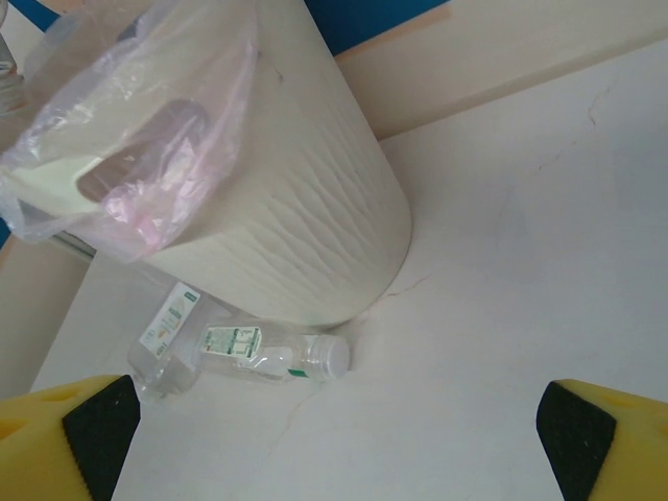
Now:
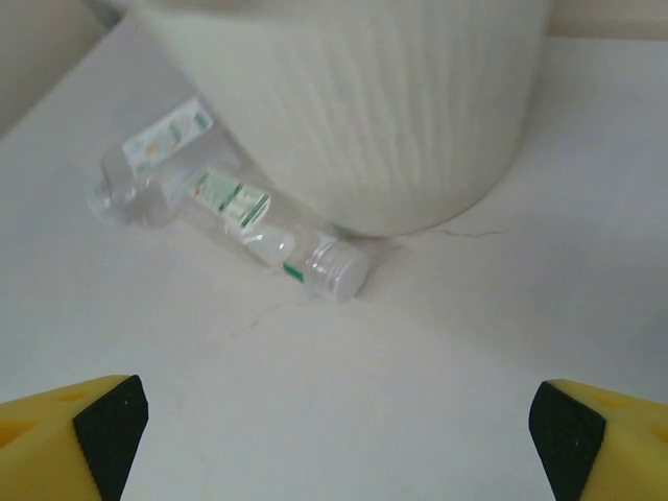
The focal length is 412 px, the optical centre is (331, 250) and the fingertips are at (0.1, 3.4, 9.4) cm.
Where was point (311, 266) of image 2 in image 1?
[307, 362]
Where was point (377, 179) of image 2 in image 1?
[322, 284]
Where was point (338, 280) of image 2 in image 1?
[329, 362]
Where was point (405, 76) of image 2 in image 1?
[303, 223]
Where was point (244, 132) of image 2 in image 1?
[223, 294]
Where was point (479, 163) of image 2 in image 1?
[385, 241]
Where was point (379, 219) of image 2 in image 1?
[341, 308]
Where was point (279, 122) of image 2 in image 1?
[241, 280]
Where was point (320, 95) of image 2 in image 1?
[259, 255]
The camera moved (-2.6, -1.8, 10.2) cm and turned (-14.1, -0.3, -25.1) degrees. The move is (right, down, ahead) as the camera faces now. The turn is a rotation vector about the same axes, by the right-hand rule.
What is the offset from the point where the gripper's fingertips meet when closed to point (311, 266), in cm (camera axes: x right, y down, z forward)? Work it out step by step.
Match in image 1: (307, 362)
Lens distortion: small
With the camera's turn undone = (307, 362) rotated by (14.1, 0.3, 25.1) degrees = (288, 242)
Disparity in y = 242 - 266 = -24 px
Pixels from centre = 242 - 250 = -8 px
Depth = (focal length * move down - pixels from centre * move ahead) / disparity = (412 * (-1.8) - (-8) * 10.2) / (-24) = (-741.6 - (-81.6)) / (-24) = -660 / (-24) = 27.5 cm
Right of the camera = (x - centre x) * depth / focal length = (311 - 331) * 27.5 / 412 = -1.3 cm
Down from the camera = (y - centre y) * depth / focal length = (266 - 250) * 27.5 / 412 = 1.1 cm
Offset = (right, down, depth) - fingertips = (-1.3, 1.1, 27.5) - (0.1, 3.4, 9.4) = (-1.4, -2.3, 18.1) cm
Would the fingertips close on that exact spot? no
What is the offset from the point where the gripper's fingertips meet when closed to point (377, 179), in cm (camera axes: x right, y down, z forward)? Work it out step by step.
Match in image 1: (322, 284)
Lens distortion: small
With the camera's turn undone = (322, 284) rotated by (14.1, 0.3, 25.1) degrees = (332, 179)
Disparity in x = 332 - 377 = -45 px
Pixels from centre = 332 - 331 = 1 px
Depth = (focal length * move right - pixels from centre * move ahead) / disparity = (412 * (-2.6) - 1 * 10.2) / (-45) = (-1071.2 - 10.2) / (-45) = -1081.4 / (-45) = 24.0 cm
Right of the camera = (x - centre x) * depth / focal length = (377 - 331) * 24.0 / 412 = 2.7 cm
Down from the camera = (y - centre y) * depth / focal length = (179 - 250) * 24.0 / 412 = -4.1 cm
Offset = (right, down, depth) - fingertips = (2.7, -4.1, 24.0) - (0.1, 3.4, 9.4) = (2.6, -7.5, 14.6) cm
Would the fingertips close on that exact spot? no
